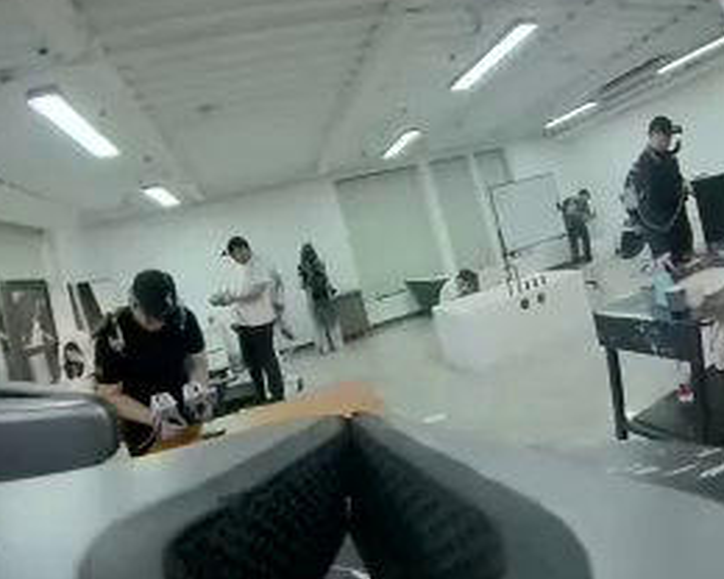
The point at (x=235, y=6) has a depth from the camera of 6.4ft.
Looking through the camera, the point at (x=377, y=146) is about 16.1ft away.
The point at (x=605, y=318) appears at a camera distance of 5.4ft.
The 3D distance between the point at (x=193, y=121) and the point at (x=235, y=6) comes to 5.5ft.
The point at (x=508, y=96) lies at roughly 14.9ft from the camera.
Along the camera's viewing axis, the point at (x=107, y=76) is 6.9ft out.
The vector from the point at (x=240, y=140) to the point at (x=377, y=146) has a length of 5.4ft.
The depth of the point at (x=240, y=140) is 14.0ft.
